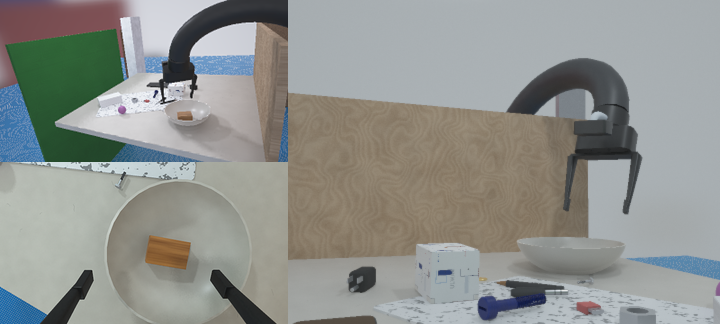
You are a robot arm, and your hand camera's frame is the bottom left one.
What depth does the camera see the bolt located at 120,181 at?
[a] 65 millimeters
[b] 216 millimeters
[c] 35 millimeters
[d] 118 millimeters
[b]

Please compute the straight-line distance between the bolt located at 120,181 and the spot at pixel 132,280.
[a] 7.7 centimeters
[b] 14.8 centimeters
[b]

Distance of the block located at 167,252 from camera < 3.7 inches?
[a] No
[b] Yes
[a]

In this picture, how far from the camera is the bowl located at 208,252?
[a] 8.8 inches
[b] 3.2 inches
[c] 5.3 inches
[a]

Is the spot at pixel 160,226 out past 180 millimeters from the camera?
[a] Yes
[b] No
[a]

